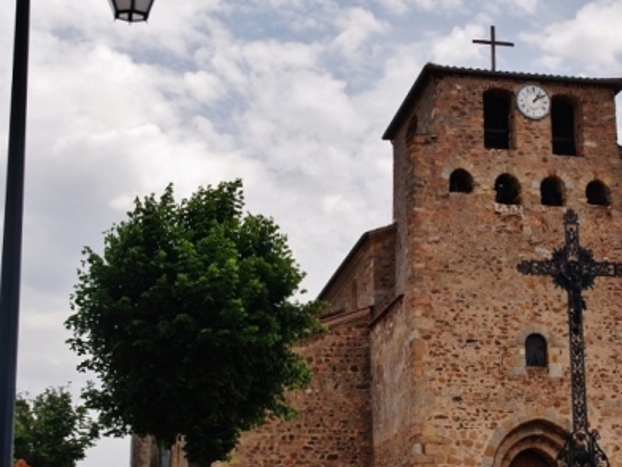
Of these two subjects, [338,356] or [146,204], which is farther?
[338,356]

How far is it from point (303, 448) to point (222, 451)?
17.6 ft

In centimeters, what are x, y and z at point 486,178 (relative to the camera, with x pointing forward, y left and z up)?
(2953, -440, 137)

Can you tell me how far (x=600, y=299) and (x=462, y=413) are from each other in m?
4.68

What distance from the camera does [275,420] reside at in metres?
30.6

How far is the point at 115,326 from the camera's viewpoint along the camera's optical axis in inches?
1004

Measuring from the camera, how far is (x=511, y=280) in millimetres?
28942

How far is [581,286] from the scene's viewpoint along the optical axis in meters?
29.2

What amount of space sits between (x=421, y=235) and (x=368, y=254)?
10.7 feet

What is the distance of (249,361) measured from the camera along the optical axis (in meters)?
25.7

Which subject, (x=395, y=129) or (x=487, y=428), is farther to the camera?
(x=395, y=129)

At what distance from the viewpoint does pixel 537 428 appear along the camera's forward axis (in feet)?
92.6

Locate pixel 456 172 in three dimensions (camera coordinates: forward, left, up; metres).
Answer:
(29.72, -3.67, 1.54)

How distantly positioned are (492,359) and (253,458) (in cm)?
670

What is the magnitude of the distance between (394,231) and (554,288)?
4.53m

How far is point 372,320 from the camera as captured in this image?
104 feet

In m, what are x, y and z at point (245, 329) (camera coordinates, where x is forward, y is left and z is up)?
(25.03, 1.39, -2.03)

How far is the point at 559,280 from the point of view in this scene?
29.2 meters

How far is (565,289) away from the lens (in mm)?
29150

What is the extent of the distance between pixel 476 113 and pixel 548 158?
215 cm
